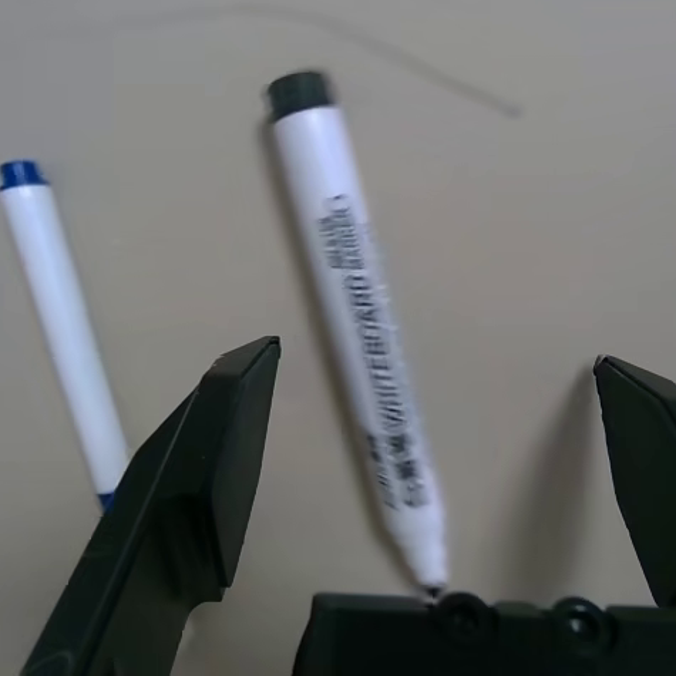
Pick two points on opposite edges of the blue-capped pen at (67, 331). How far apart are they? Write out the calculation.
Real size ≈ 1.1 cm
Opposite edges: (46, 338), (90, 324)
Apparent size = √((90 - 46)² + (338 - 324)²) = 46 px
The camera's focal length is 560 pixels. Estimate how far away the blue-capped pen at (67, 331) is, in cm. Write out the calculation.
Distance = focal length × real size / apparent size = 560 × 1.1 / 46 = 13.4 cm
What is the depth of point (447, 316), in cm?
14.9
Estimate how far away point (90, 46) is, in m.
0.14
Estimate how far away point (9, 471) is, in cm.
14.8
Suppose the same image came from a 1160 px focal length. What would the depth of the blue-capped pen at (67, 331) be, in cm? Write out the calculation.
Distance = focal length × real size / apparent size = 1160 × 1.1 / 46 = 27.7 cm
